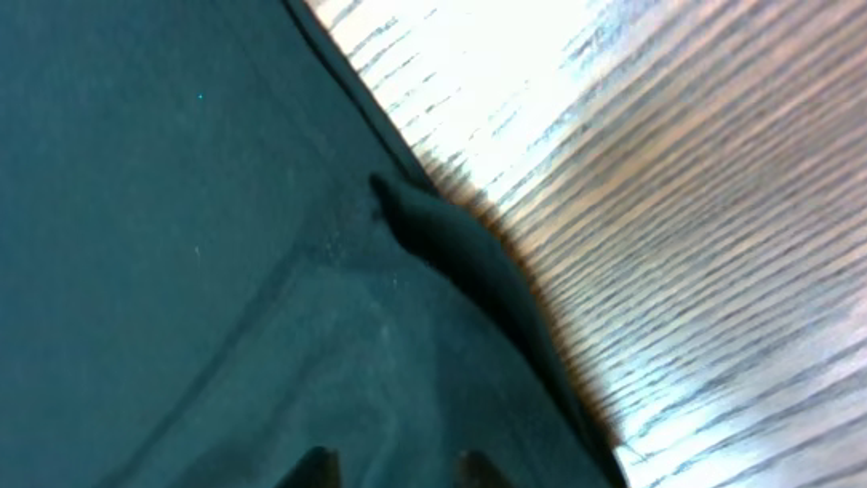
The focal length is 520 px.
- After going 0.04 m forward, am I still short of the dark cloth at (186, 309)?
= yes
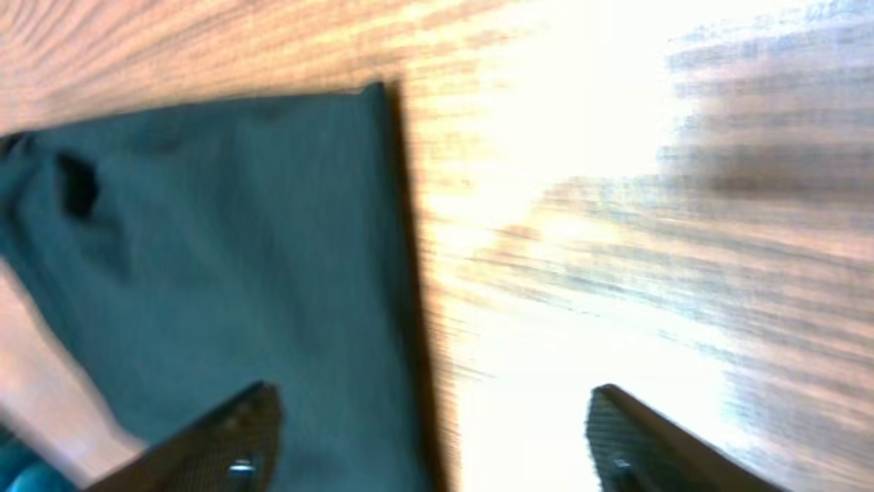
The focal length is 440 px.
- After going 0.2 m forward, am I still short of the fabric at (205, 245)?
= no
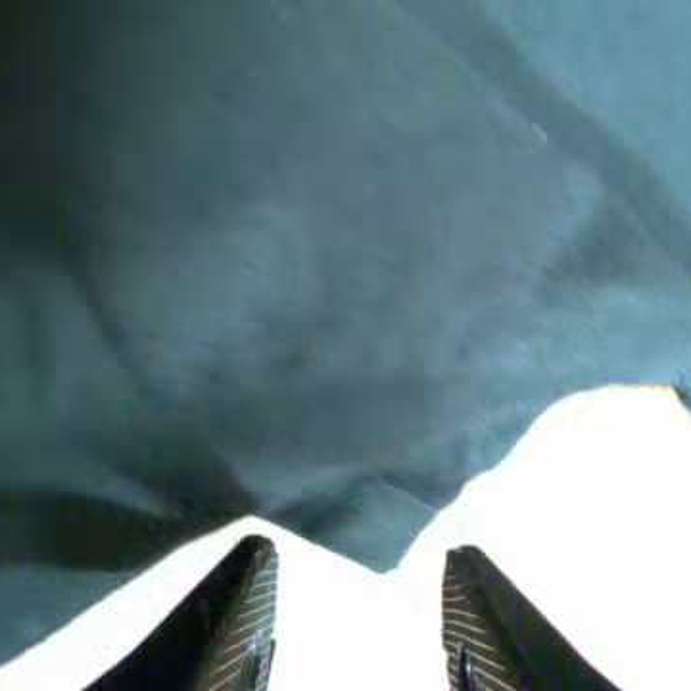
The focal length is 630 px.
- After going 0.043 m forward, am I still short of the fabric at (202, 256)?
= no
